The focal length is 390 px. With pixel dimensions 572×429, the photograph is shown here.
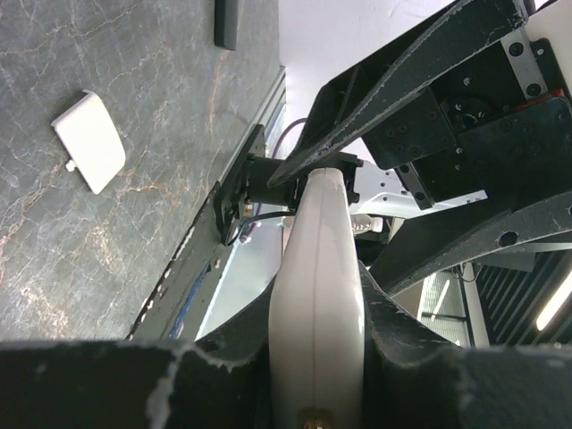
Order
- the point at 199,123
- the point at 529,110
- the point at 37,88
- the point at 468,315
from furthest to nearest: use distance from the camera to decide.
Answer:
1. the point at 468,315
2. the point at 199,123
3. the point at 37,88
4. the point at 529,110

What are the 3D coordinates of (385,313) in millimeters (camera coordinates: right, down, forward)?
(23, 23, 88)

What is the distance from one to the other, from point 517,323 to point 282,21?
4.006m

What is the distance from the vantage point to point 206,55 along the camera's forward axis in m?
0.370

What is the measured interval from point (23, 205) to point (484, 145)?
0.717 ft

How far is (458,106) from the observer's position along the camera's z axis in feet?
0.590

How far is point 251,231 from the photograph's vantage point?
1.979 ft

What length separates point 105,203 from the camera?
0.250 m

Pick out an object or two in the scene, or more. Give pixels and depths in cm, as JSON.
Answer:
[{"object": "remote", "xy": [225, 25], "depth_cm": 38.3}]

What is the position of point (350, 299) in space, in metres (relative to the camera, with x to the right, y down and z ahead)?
(0.013, 0.017, 0.075)

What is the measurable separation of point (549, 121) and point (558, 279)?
12.650 feet

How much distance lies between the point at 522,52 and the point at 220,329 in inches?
6.50

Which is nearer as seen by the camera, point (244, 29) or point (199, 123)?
point (199, 123)

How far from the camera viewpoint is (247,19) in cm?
47.8

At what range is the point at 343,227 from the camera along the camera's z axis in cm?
9.9

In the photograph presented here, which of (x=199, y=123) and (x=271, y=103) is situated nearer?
(x=199, y=123)

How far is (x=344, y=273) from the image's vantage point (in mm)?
80

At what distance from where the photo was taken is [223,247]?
482 mm
